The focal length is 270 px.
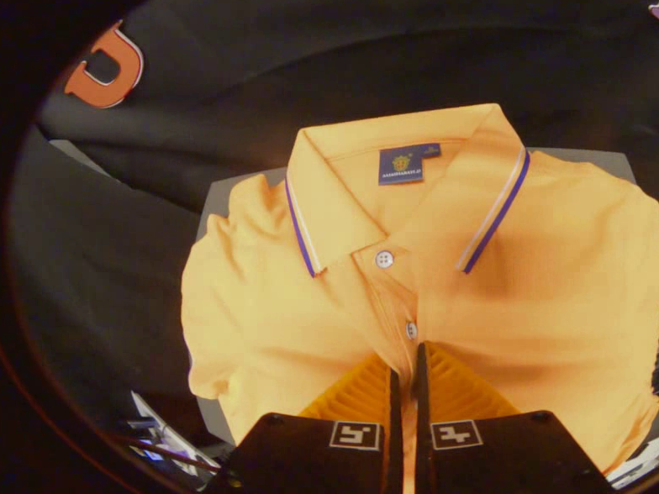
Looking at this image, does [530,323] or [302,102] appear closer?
[530,323]

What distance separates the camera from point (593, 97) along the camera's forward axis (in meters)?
0.276

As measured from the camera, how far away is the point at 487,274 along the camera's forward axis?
0.118 meters

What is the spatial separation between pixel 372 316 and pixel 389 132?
0.128 m

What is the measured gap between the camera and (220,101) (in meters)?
0.446

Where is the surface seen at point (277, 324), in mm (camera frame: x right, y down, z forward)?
(-36, 55, 165)

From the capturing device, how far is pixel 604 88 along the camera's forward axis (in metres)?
0.234

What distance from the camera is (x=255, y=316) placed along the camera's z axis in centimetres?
17.6

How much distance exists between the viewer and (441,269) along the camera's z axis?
0.416 feet

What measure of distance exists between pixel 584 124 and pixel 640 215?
0.606 metres

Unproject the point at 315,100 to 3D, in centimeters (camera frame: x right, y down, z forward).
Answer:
(-5.0, -31.8, 45.2)

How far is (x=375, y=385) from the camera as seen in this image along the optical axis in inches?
4.05

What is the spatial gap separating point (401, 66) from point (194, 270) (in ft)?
1.491

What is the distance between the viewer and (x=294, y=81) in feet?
1.329

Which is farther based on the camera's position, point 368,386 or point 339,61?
point 339,61

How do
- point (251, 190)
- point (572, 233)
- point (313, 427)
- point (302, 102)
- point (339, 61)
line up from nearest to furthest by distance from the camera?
1. point (313, 427)
2. point (572, 233)
3. point (251, 190)
4. point (339, 61)
5. point (302, 102)

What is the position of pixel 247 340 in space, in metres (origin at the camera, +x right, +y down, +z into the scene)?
(-0.062, 0.072, 0.173)

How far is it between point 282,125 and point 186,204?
1.516 ft

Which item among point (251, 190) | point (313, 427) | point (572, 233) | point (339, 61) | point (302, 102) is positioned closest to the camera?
point (313, 427)

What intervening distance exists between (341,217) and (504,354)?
0.406 ft

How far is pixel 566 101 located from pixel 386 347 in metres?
0.652

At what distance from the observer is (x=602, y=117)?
31.6cm
